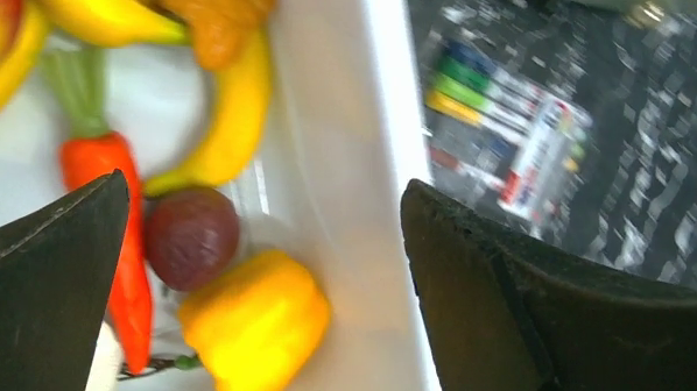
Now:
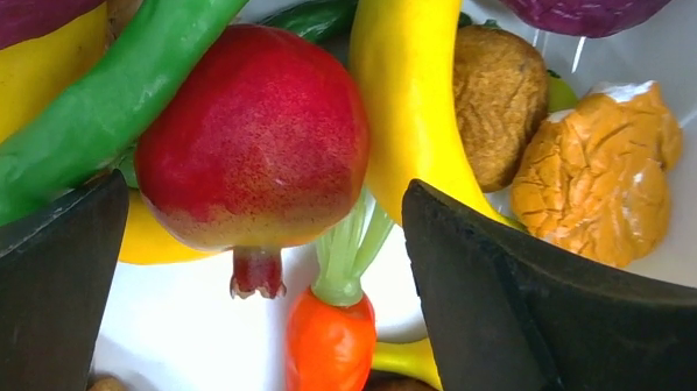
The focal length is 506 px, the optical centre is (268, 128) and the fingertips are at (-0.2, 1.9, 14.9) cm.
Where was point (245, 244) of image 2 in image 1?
out of view
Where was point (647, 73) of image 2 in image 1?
out of view
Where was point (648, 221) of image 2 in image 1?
out of view
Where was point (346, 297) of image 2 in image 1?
[93, 129]
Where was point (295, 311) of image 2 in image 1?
[61, 156]
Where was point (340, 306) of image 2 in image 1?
[91, 138]
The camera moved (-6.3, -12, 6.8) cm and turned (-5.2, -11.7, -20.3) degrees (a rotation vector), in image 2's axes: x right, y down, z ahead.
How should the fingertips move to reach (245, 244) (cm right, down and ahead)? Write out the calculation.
In image 1: out of view, so can't triangulate
Depth by eye ≈ 13.9 cm
Right of the camera = (x − centre x) × depth ÷ focal length = (245 − 268) × 13.9 ÷ 506 = -0.6 cm
Down from the camera = (y − centre y) × depth ÷ focal length = (244 − 128) × 13.9 ÷ 506 = 3.2 cm
Offset = (right, down, depth) − fingertips = (-0.6, 3.2, 13.9) − (-0.2, 1.9, 14.9) = (-0.4, 1.3, -1.0) cm
Between the fingers? yes
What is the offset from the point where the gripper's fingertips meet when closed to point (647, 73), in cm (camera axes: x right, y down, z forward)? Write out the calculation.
In image 1: out of view, so can't triangulate
Depth by eye ≈ 19.4 cm
Right of the camera ≈ 14.8 cm
Down from the camera ≈ -2.1 cm
Offset = (right, down, depth) − fingertips = (14.8, -2.1, 19.4) − (-0.2, 1.9, 14.9) = (15.0, -4.0, 4.5) cm
Between the fingers? no
